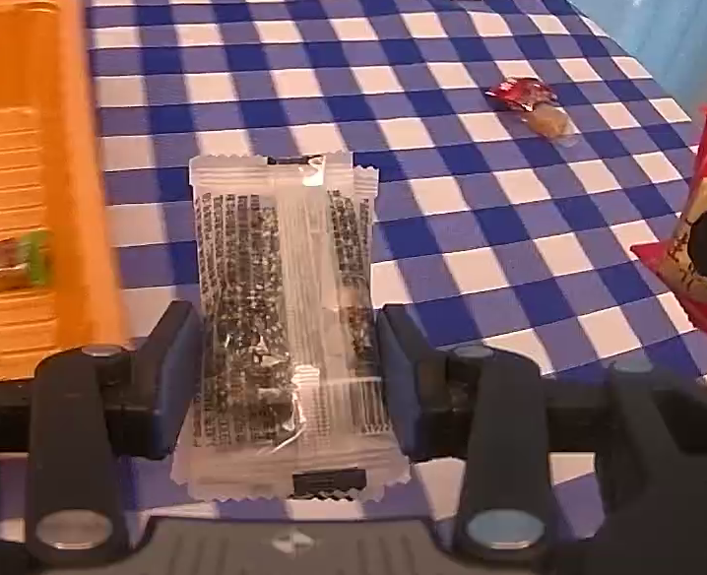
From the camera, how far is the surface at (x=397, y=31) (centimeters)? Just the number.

50.9

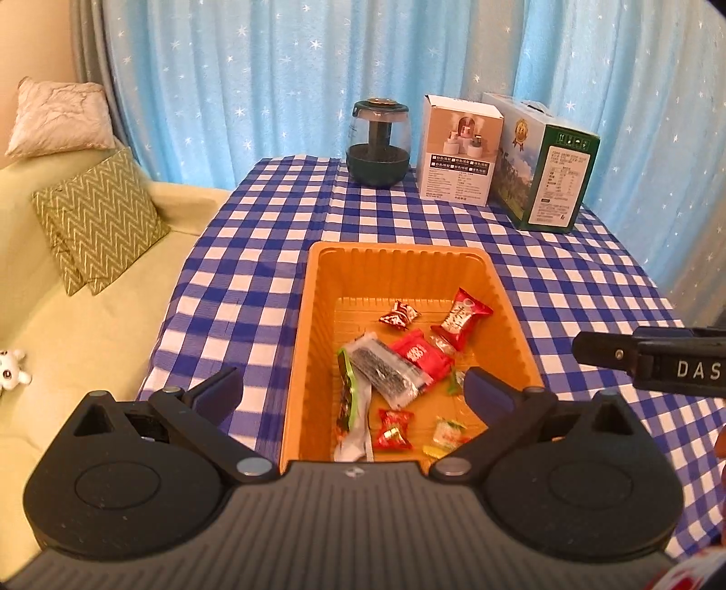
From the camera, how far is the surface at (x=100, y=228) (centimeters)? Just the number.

84.2

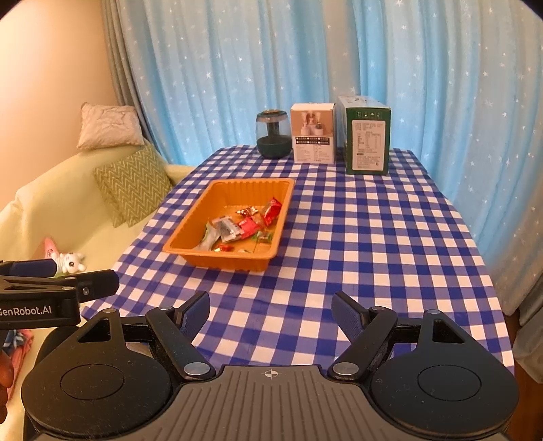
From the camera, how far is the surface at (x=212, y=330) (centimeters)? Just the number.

37.3

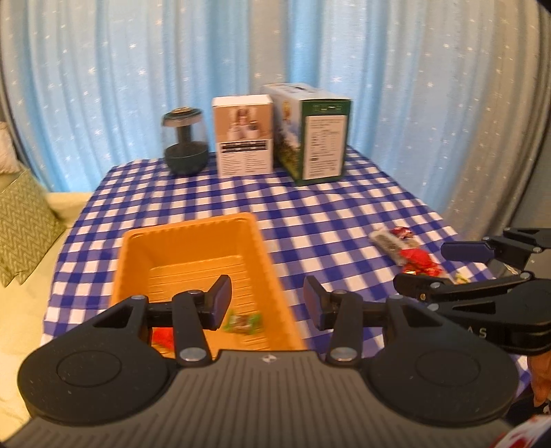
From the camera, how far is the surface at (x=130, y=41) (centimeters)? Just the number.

64.6

